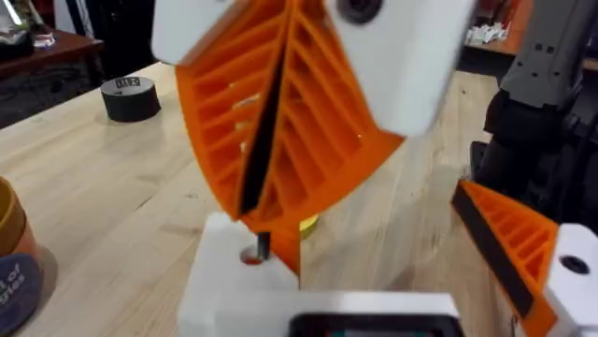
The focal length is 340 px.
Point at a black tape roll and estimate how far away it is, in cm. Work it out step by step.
Position in the image: (130, 96)
Edges: (105, 105), (156, 92)
Size in the image = sqrt((156 - 105)**2 + (105 - 92)**2) = 53 px
Physical size ~ 8.4 cm
Depth = focal length * physical size / size in the image = 340 * 8.4 / 53 = 53.9 cm
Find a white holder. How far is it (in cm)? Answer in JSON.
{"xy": [220, 280], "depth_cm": 11.3}
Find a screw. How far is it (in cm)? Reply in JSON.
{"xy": [263, 245], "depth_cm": 12.3}
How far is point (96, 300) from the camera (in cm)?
30.9
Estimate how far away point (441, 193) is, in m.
0.464
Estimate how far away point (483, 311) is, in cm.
32.1
